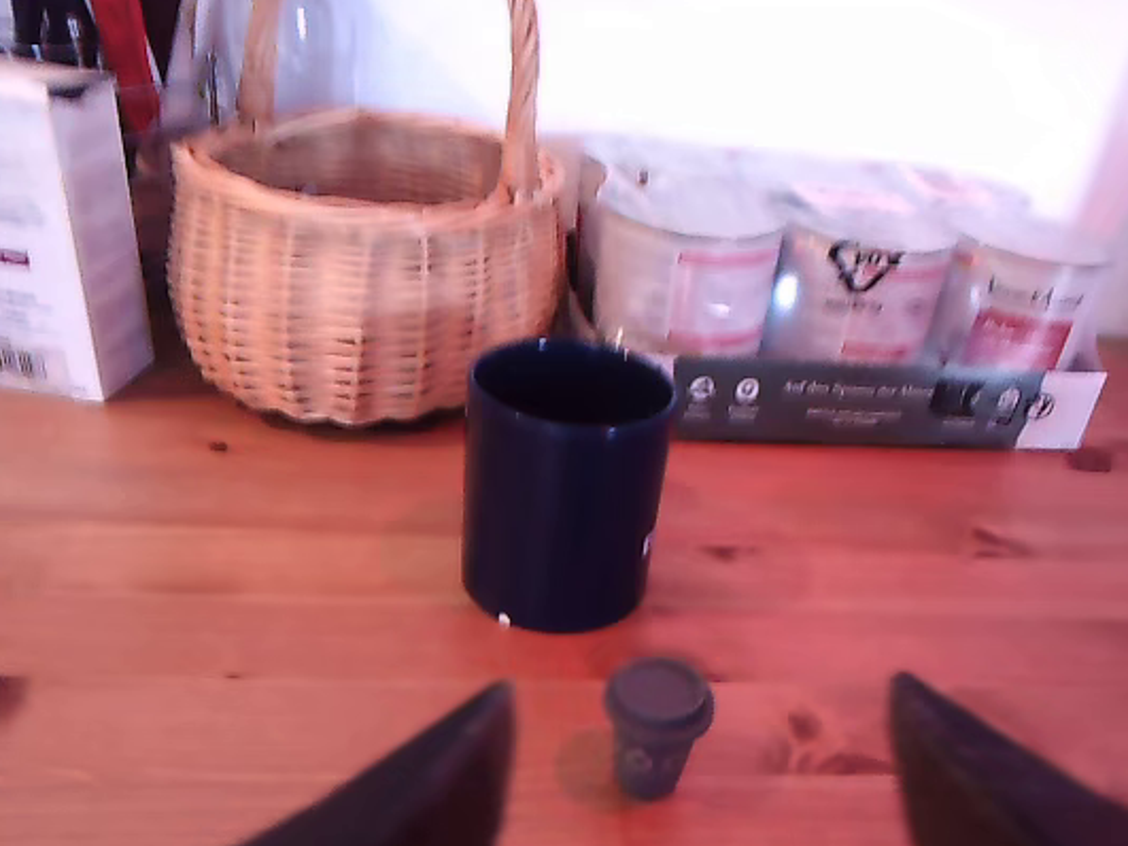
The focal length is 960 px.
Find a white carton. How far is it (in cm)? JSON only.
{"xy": [47, 220], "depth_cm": 43.8}
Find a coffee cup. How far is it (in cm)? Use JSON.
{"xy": [570, 485], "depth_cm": 35.3}
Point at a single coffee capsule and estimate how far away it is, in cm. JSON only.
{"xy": [657, 725], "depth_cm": 30.1}
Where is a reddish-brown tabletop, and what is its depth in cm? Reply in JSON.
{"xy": [1078, 617], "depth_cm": 45.1}
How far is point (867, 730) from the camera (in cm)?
36.9
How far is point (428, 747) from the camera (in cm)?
11.1
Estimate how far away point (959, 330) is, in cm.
55.1
